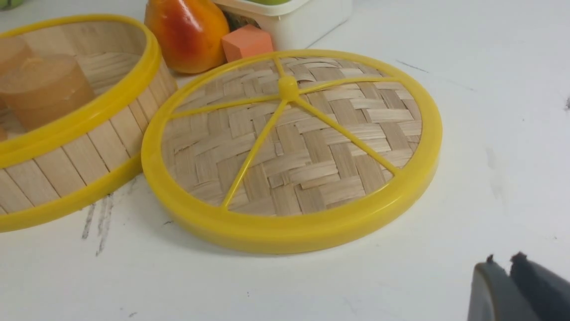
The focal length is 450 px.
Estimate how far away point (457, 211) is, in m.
0.289
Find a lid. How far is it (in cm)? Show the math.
Position in the image: (294, 149)
Opposite edges: (145, 176), (442, 126)
Span in the image = √((442 − 145)² + (176 − 126)²) = 301 px
Real span ≈ 20.9 cm
Distance = focal length × real span / span in the image = 450 × 20.9 / 301 = 31.2 cm
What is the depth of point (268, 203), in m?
0.279
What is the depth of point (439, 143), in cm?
30.7
